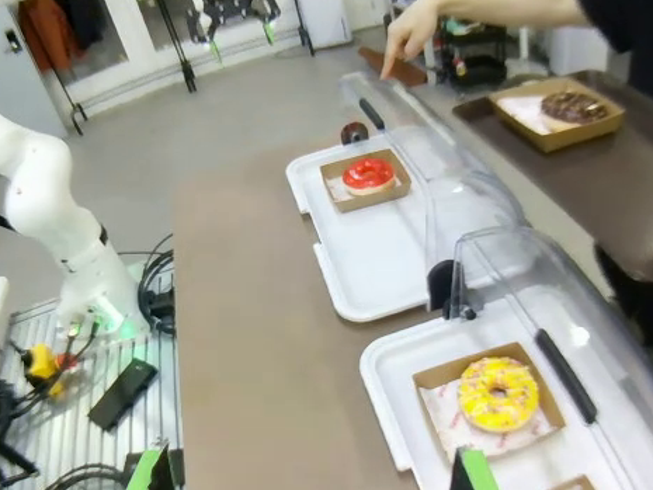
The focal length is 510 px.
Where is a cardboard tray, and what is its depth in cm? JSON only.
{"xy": [433, 378], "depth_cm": 59.1}
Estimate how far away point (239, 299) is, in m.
0.795
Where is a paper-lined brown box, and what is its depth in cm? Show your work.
Location: (346, 200)
Edge pixels: (328, 190), (406, 170)
Apparent size = √((406 - 328)² + (190 - 170)²) = 81 px
True size ≈ 14.8 cm
Distance = focal length · true size / apparent size = 510 · 14.8 / 81 = 93.2 cm
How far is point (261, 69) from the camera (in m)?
3.717
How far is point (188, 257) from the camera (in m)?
0.900
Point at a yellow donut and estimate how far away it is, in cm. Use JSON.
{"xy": [499, 389], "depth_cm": 54.7}
